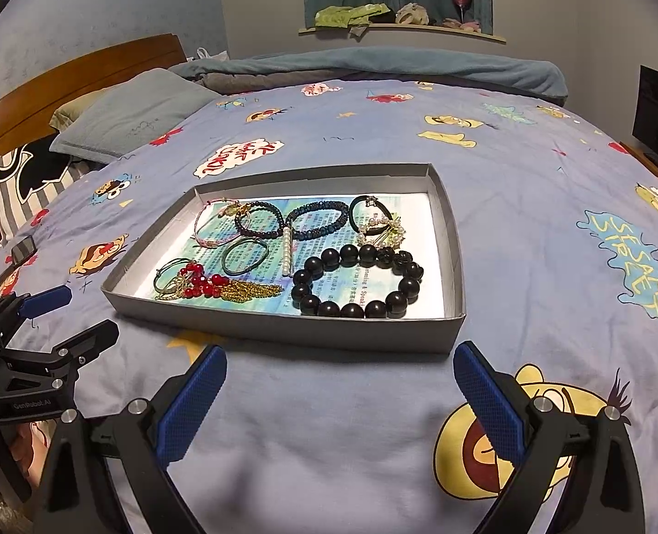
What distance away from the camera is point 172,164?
495mm

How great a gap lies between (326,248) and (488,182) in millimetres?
216

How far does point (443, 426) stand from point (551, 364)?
81 millimetres

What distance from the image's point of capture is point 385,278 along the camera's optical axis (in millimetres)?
203

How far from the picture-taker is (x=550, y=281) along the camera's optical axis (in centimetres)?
17.5

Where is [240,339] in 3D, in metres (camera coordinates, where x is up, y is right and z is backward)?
(-0.051, -0.062, -0.187)

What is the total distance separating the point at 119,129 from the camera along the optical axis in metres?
0.635

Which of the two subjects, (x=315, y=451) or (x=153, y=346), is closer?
(x=315, y=451)

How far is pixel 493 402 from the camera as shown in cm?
7.2

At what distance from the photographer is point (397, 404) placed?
0.142 m

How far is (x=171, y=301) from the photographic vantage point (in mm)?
220

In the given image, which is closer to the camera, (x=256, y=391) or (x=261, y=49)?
(x=256, y=391)

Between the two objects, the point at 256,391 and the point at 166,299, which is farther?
the point at 166,299

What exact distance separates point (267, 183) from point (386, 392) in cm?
25.6

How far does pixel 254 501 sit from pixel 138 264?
0.247m

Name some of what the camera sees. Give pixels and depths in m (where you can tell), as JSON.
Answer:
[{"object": "grey tray", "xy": [295, 330], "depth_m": 0.157}, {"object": "black bead bracelet", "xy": [358, 284]}]

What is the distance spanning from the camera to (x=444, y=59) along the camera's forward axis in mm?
845

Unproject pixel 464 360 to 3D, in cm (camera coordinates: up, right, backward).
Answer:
(-3.7, 5.3, -9.8)
